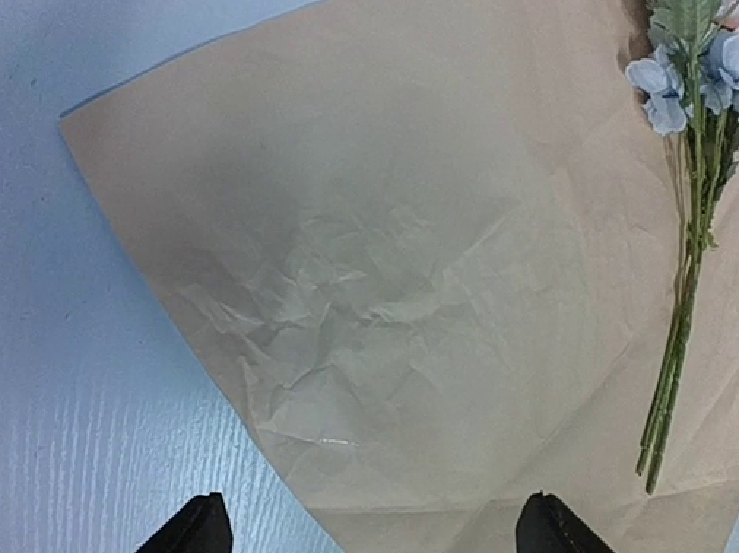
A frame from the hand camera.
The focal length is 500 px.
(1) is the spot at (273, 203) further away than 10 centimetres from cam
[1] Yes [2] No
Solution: 1
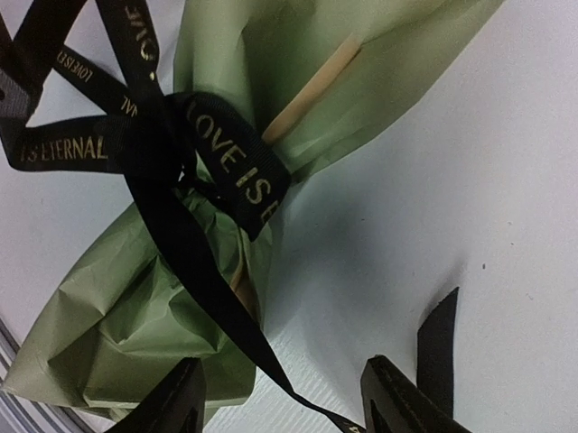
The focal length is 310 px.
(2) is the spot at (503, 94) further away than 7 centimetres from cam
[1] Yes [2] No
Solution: 1
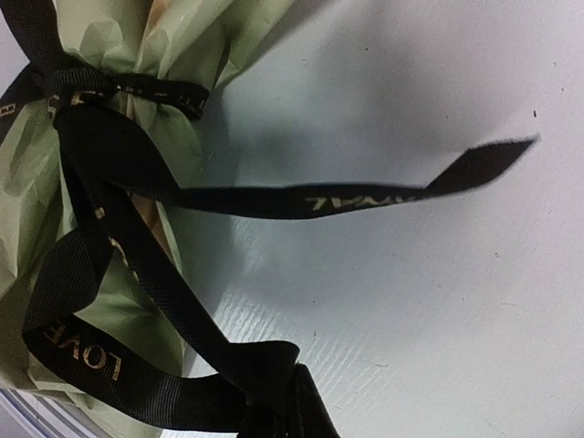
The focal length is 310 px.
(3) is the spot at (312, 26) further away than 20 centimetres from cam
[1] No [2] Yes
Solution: 1
